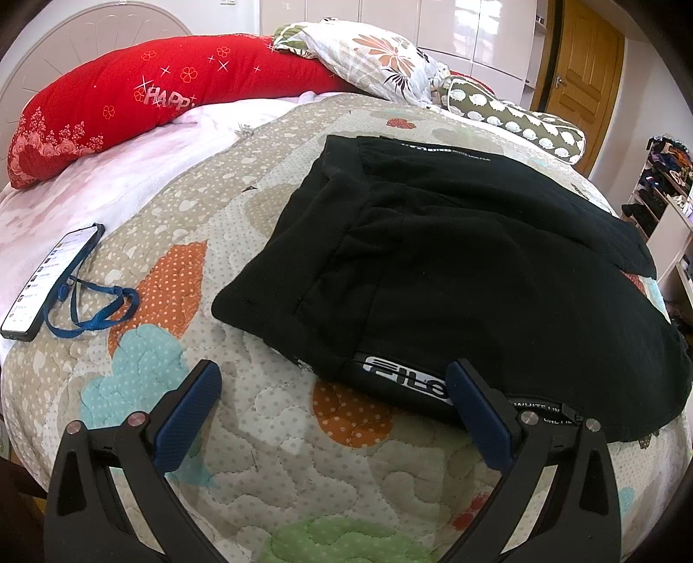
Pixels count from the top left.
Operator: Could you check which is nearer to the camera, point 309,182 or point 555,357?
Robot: Point 555,357 is nearer.
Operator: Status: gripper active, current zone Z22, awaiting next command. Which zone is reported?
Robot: Zone Z22
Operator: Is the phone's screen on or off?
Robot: On
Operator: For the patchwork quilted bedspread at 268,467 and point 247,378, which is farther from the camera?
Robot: That's point 247,378.
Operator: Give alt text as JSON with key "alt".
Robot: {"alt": "Black garment laid on a quilted bedspread, with a phone on a blue strap and a long red pillow nearby"}
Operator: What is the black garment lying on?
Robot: It is lying on a bed with a patterned quilted cover.
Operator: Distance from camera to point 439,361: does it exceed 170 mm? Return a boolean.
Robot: false
